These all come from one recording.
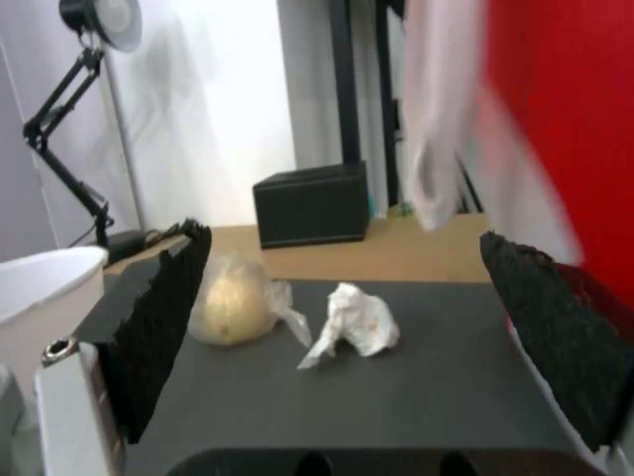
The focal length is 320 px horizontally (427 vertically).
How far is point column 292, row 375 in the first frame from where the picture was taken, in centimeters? Looks like 31.1 cm.
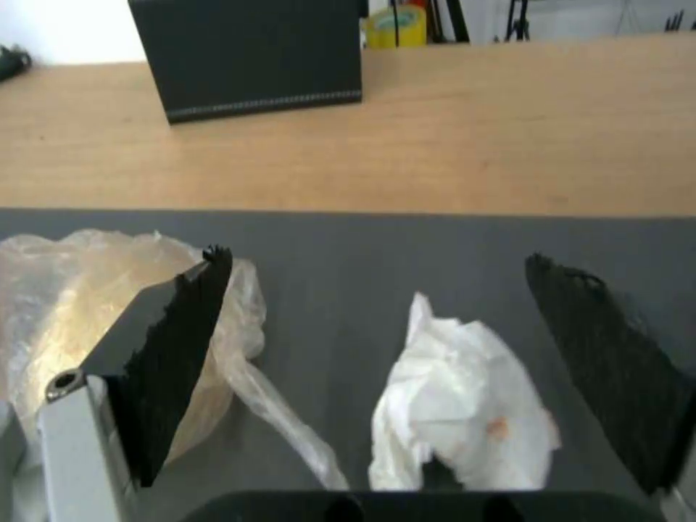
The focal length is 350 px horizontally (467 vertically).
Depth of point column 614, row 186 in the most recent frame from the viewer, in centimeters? I'd say 26.6 cm.
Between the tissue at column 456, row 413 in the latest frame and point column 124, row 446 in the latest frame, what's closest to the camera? Pretty sure it's point column 124, row 446 in the latest frame.
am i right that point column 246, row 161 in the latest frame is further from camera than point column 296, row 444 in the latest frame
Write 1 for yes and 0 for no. 1
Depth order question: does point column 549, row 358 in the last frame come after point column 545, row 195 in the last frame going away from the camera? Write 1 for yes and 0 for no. 0
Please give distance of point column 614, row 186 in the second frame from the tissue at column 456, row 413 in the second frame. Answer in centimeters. Looks like 22.6 cm.
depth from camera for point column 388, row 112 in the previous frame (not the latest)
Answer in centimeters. It's 127.6 cm away.
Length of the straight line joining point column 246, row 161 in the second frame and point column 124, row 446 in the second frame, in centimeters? Roughly 26.0 cm.
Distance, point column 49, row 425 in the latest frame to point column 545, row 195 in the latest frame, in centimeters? Straight line: 28.9 cm.
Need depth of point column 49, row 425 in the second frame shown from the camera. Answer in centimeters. About 6.3 cm from the camera.
